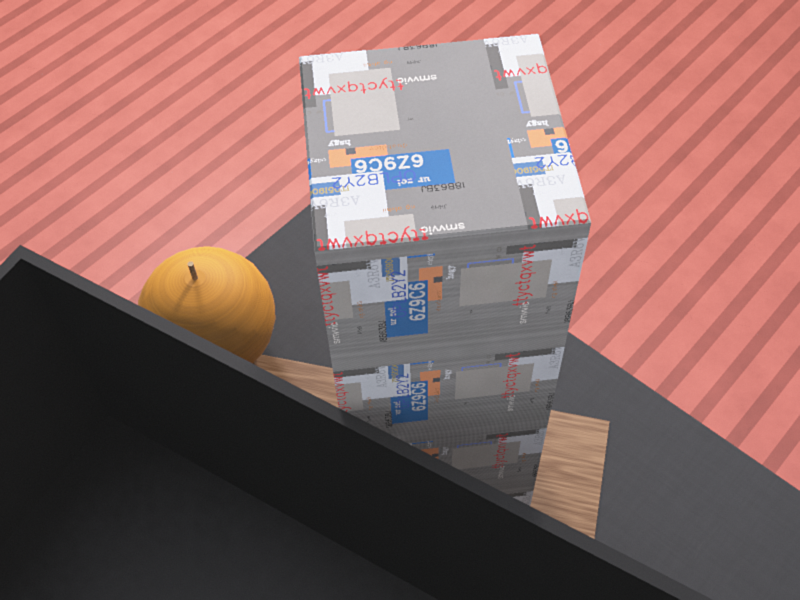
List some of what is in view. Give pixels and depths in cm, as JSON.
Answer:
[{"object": "box", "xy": [446, 245], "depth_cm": 25.3}]

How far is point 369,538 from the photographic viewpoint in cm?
38.4

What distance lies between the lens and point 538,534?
29.6 centimetres

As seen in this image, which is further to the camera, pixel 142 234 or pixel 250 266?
pixel 142 234

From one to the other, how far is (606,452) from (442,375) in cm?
15.6

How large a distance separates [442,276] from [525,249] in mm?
23

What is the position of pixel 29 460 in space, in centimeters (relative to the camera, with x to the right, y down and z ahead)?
(-14.9, 6.5, 40.6)

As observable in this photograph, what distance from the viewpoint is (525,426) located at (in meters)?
0.342

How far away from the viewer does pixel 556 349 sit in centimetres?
30.2

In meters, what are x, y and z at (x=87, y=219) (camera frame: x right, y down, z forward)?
(-0.464, -0.119, 1.497)

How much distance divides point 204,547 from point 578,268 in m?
0.221

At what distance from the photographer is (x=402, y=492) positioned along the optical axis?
1.077 ft

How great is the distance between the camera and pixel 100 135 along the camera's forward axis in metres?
1.593

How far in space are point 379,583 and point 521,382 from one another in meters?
0.131

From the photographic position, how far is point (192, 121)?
1605 mm

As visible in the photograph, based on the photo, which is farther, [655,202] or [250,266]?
[655,202]

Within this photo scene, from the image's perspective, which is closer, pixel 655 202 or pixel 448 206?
pixel 448 206

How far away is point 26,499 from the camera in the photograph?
1.365ft
